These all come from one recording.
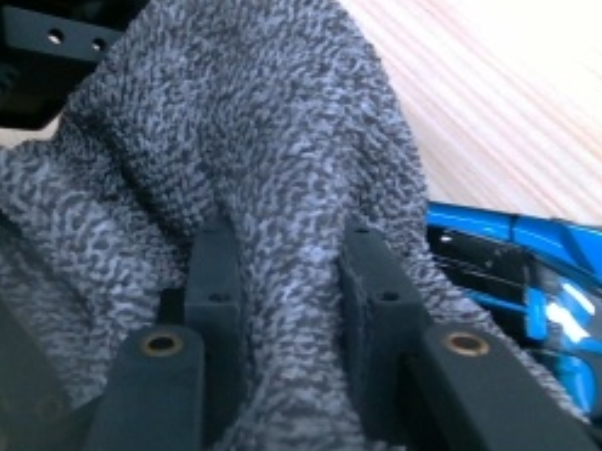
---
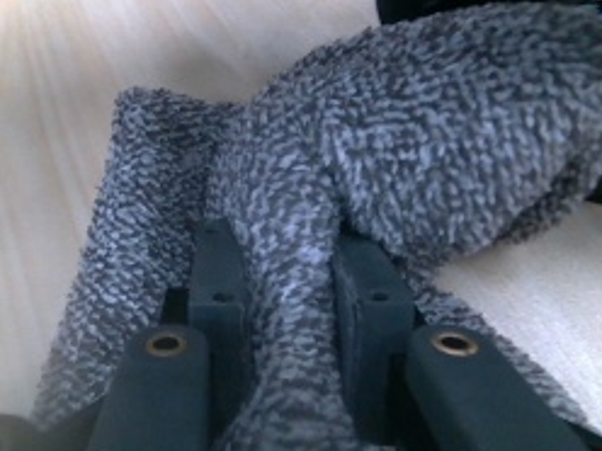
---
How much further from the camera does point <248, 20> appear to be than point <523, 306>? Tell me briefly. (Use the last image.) About 5 cm further away.
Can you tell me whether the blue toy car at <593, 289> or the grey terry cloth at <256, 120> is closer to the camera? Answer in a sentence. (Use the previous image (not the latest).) The grey terry cloth sits closer.
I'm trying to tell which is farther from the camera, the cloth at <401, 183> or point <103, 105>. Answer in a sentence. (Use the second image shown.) I'd go with point <103, 105>.
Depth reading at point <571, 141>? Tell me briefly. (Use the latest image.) 8 cm, roughly.
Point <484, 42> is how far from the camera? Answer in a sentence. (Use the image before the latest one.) The depth is 21 cm.
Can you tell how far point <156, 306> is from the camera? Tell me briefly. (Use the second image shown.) Looks like 9 cm.
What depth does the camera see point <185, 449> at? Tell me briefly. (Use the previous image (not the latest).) Maybe 5 cm.
